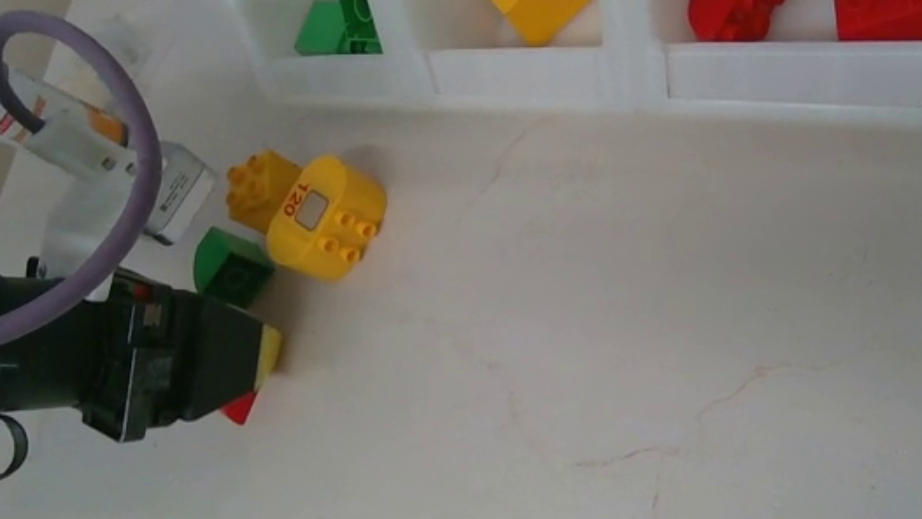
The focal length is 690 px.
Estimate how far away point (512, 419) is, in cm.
30.1
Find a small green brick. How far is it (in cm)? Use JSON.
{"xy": [234, 269], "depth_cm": 38.9}
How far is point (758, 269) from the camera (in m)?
0.27
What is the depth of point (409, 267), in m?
0.35
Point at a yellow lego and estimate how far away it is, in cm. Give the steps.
Location: (328, 220)
Edge pixels: (298, 271), (355, 172)
Size in the image = √((355 - 298)² + (271 - 172)²) = 114 px
True size ≈ 5.9 cm
Distance from the camera = focal length · true size / size in the image = 690 · 5.9 / 114 = 35.7 cm
